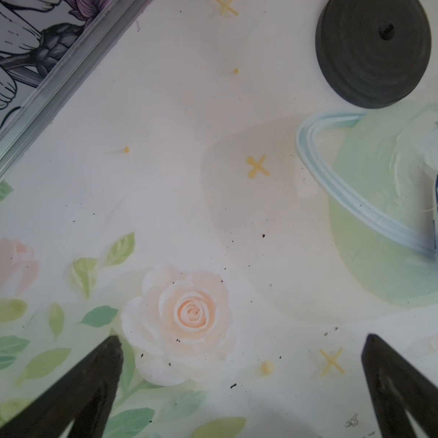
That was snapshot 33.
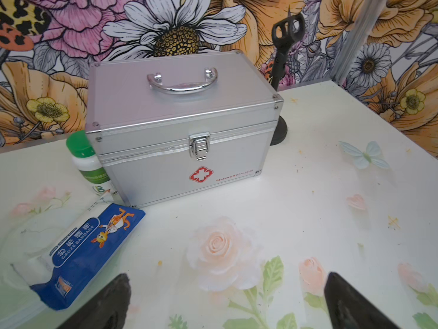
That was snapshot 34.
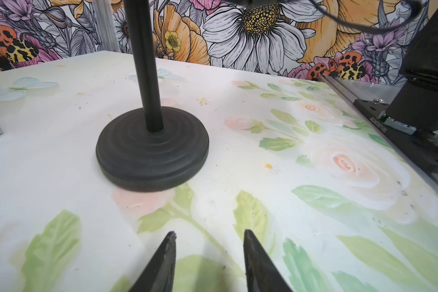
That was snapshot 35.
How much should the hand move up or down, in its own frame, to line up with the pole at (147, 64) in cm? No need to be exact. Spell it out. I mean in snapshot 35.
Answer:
Eight centimetres up
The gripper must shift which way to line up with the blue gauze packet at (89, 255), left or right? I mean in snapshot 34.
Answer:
Left
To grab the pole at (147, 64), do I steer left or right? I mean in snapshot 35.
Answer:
Left
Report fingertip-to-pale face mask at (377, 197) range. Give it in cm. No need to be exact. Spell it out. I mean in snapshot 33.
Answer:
Twenty-one centimetres
